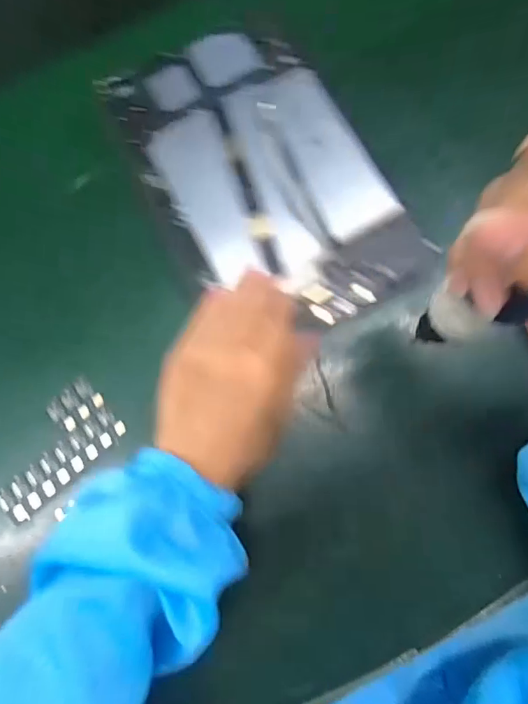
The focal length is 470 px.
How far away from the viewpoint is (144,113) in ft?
1.107

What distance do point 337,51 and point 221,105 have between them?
99mm

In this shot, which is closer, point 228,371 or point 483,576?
point 228,371

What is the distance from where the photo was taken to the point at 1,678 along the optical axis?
205 mm

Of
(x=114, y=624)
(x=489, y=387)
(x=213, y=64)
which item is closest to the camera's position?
(x=114, y=624)

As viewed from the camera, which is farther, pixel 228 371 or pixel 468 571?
pixel 468 571

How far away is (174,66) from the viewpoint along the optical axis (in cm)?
34.3

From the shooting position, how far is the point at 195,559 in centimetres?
22.6

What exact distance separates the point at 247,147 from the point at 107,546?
10.52 inches

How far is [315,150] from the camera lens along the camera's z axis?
1.074ft

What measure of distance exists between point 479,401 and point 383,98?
0.235 metres

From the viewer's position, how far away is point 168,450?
0.263 meters

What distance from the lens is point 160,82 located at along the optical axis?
1.121 ft

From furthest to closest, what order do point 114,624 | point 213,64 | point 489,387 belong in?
1. point 213,64
2. point 489,387
3. point 114,624

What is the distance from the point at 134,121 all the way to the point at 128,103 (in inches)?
0.54

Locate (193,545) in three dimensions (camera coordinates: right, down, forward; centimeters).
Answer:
(-3.5, 9.6, 23.2)

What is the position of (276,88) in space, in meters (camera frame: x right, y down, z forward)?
(0.009, -0.189, 0.336)

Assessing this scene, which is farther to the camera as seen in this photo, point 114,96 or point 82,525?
point 114,96

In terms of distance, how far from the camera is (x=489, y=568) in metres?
0.319

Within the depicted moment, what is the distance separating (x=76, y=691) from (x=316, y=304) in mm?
238

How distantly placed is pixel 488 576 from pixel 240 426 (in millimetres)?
212

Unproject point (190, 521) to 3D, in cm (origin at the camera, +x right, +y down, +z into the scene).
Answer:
(-3.8, 8.7, 24.1)

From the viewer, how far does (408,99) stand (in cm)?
34.5
